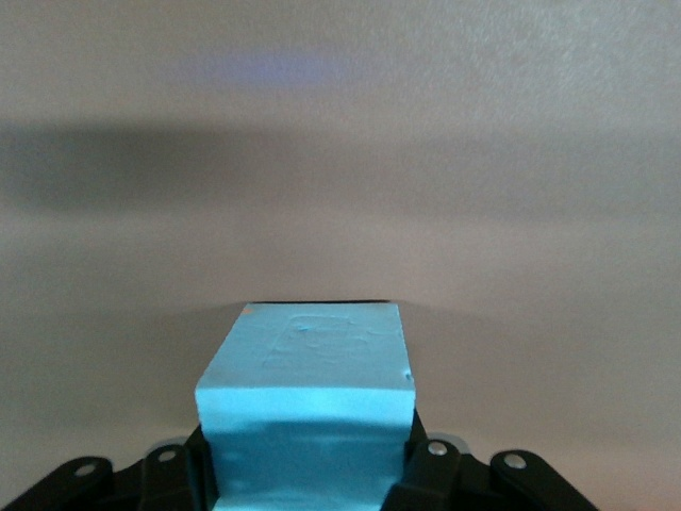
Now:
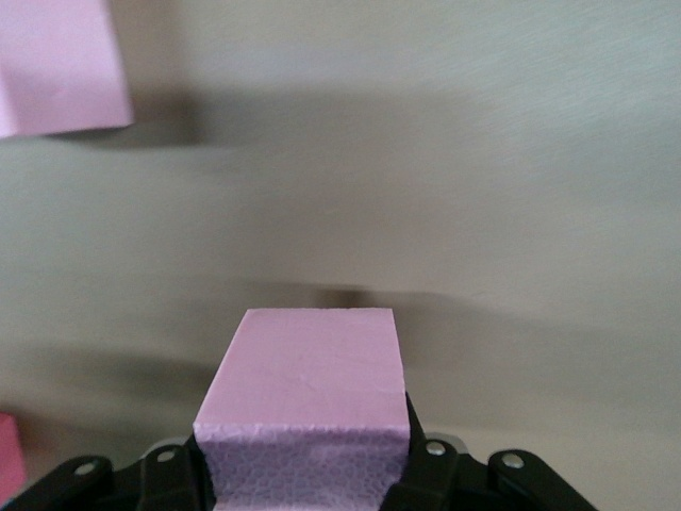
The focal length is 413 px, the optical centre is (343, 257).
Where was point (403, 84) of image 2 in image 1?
out of view
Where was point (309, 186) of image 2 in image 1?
out of view
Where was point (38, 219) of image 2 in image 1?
out of view
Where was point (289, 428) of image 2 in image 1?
moved
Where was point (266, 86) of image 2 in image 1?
out of view
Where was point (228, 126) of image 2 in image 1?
out of view
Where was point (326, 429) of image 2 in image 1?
moved
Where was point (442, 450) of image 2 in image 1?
on the gripper
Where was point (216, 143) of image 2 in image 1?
out of view
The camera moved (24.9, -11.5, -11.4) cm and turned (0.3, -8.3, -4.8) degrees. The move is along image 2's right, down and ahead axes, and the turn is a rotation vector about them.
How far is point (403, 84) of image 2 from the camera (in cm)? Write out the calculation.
Match in image 1: out of view, so can't triangulate
Depth ≈ 15.7 cm
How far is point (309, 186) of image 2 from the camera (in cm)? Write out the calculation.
Match in image 1: out of view, so can't triangulate
Depth ≈ 17.8 cm
